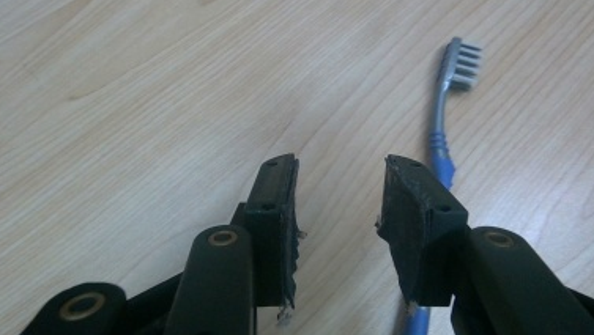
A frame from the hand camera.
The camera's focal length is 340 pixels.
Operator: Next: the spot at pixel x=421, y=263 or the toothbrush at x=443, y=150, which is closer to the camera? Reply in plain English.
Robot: The spot at pixel x=421, y=263, by the look of it.
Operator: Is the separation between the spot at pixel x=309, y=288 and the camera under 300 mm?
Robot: Yes.
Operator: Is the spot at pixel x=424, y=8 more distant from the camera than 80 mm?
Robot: Yes.
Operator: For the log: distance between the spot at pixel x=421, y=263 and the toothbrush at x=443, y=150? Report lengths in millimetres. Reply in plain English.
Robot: Estimated: 95 mm.
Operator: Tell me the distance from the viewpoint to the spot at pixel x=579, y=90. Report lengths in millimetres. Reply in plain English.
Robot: 173 mm from the camera.
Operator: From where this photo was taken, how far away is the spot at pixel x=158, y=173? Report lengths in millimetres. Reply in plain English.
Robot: About 173 mm from the camera.
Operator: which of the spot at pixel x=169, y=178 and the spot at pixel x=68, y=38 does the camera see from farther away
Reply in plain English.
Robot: My answer is the spot at pixel x=68, y=38.
